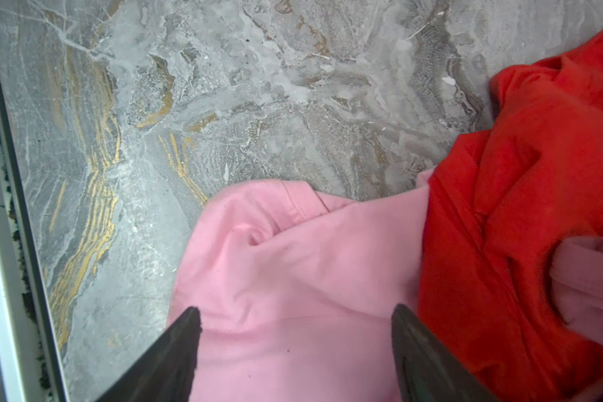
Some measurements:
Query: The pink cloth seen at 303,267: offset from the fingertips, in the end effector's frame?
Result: 0.7 centimeters right, 3.7 centimeters down, 6.1 centimeters forward
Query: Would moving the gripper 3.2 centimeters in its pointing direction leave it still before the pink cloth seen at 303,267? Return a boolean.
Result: True
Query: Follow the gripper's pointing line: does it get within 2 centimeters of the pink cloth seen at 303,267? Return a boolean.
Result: False
